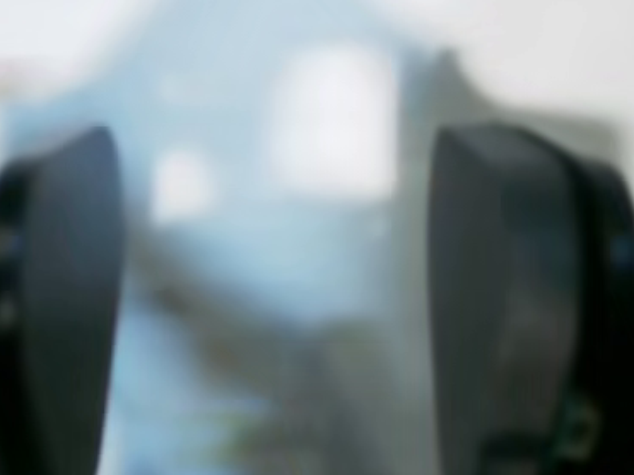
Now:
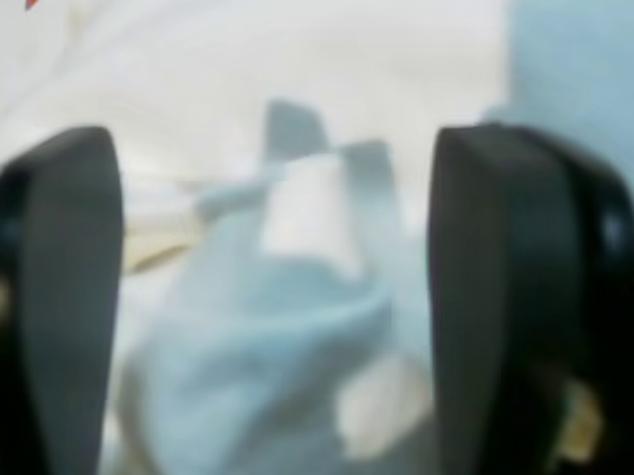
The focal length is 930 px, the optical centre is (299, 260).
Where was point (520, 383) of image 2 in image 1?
on the gripper
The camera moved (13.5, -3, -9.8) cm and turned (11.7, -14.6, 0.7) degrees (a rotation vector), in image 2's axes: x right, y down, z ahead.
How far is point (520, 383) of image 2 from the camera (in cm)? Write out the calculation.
In image 1: it moves with the camera, so can't triangulate
Estimated depth ≈ 8.5 cm
